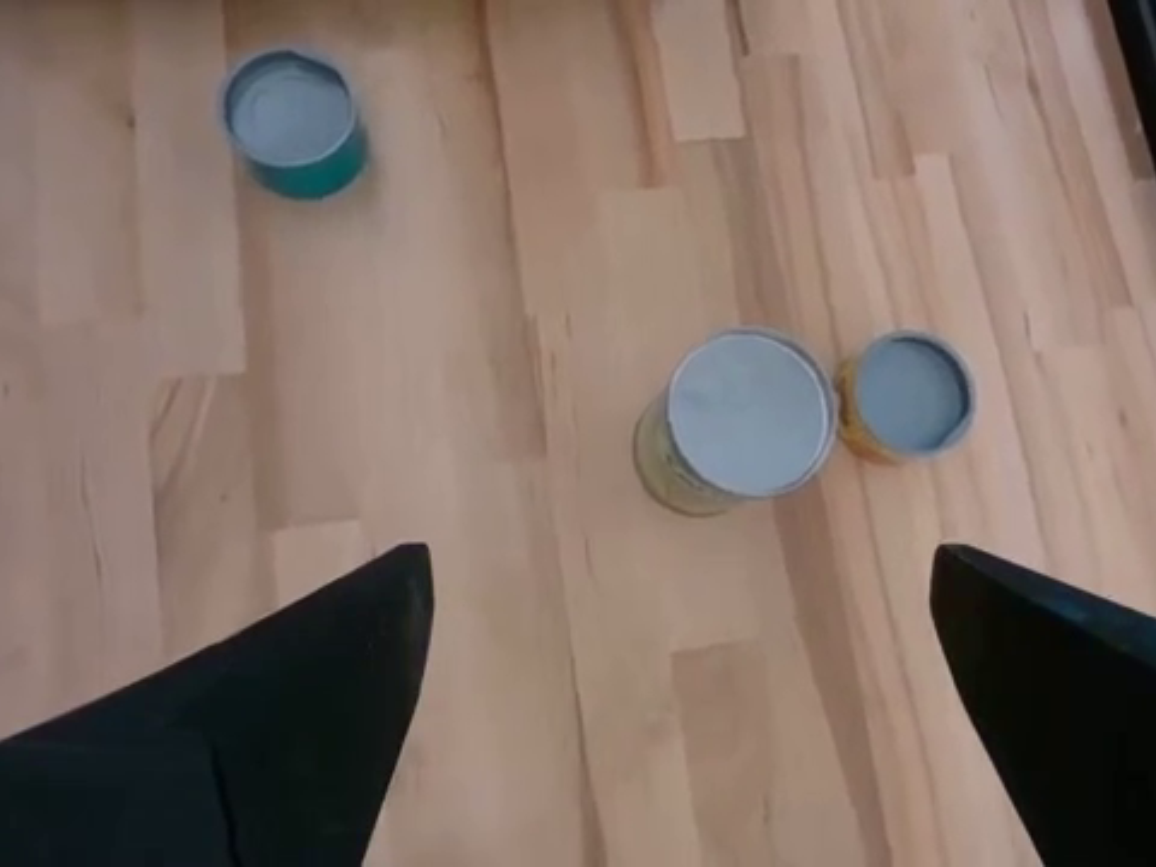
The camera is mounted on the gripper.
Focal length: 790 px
Quick one: the smaller can located at (909, 398) or the wide can located at (742, 422), which is farther out from the camera?

the smaller can

How far should the jaws open to grab the teal can located at (290, 121)? A rough figure will do. Spell it out.

six centimetres

Taking depth into account, what's the distance between the wide can located at (742, 422) and the teal can located at (290, 121)? A rough figure will do. Spell it out.

twenty-six centimetres

